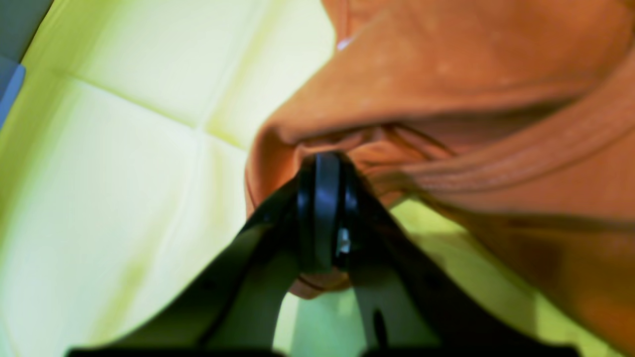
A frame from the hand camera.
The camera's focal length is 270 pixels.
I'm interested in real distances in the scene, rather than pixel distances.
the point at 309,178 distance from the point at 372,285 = 4.2 cm
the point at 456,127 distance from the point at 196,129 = 16.6 cm
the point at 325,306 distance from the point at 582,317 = 9.7 cm
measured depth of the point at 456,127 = 11.5 cm
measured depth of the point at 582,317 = 9.0 cm
